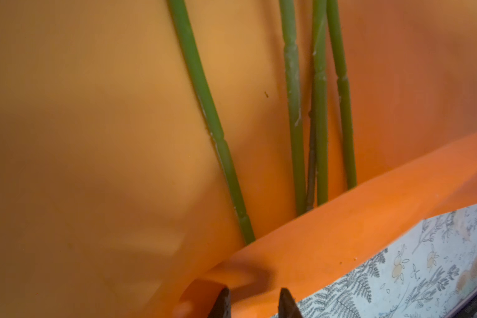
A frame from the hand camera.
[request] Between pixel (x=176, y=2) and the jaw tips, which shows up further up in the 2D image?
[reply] Pixel (x=176, y=2) is further up in the 2D image.
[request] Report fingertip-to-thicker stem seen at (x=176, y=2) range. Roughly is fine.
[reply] Around 0.11 meters to the thicker stem seen at (x=176, y=2).
